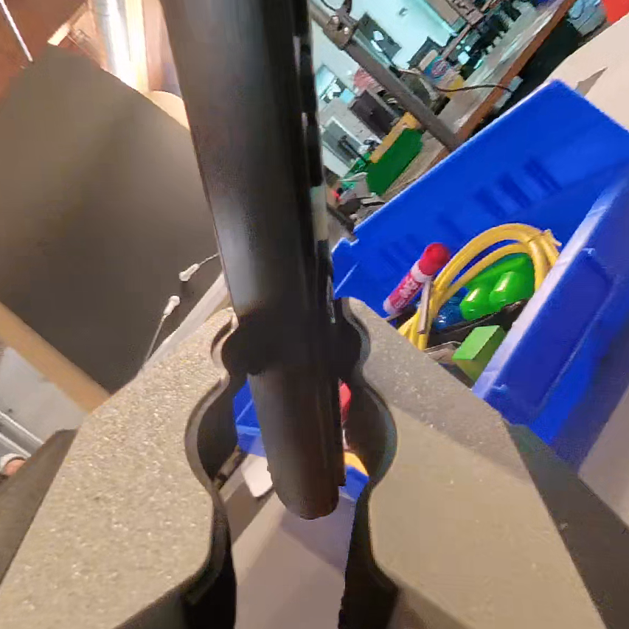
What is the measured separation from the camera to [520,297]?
35.9cm

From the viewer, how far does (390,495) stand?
0.262 feet

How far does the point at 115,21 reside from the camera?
4.158 meters

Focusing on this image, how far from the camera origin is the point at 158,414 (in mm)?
94

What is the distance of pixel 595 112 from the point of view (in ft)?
0.953

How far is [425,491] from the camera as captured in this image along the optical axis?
0.081 metres

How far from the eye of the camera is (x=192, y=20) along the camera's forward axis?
3.14 inches

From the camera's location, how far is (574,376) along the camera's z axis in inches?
10.82
